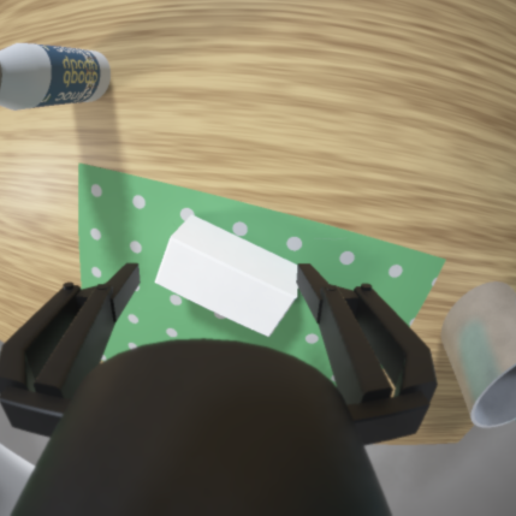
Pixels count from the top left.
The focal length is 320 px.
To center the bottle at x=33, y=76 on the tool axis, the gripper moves 0.109 meters to the left and 0.108 meters up.
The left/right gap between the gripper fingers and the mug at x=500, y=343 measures 0.203 meters to the right.
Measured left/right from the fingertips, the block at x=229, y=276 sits 0.006 meters to the right.
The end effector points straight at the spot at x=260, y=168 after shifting 0.029 meters to the right and 0.044 meters up.
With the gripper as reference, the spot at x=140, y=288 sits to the left.
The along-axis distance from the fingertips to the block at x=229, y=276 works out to 0.059 meters.
